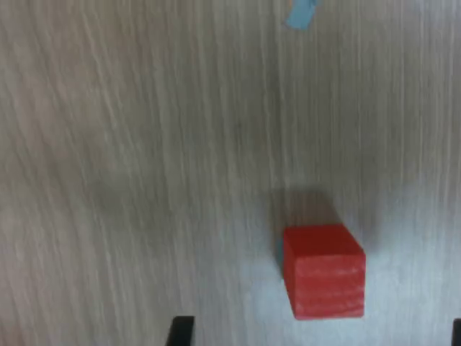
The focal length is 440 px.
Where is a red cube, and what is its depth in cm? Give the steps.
Pixel: (324, 259)
Edge pixels: (322, 225), (327, 318)
Size in pixels = √((327 − 322)² + (318 − 225)²) = 93 px
Actual size ≈ 3.4 cm
Depth = focal length × actual size ÷ size in pixels = 440 × 3.4 ÷ 93 = 16.1 cm
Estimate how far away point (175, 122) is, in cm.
16.2
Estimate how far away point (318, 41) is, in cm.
15.6
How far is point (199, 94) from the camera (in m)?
0.16
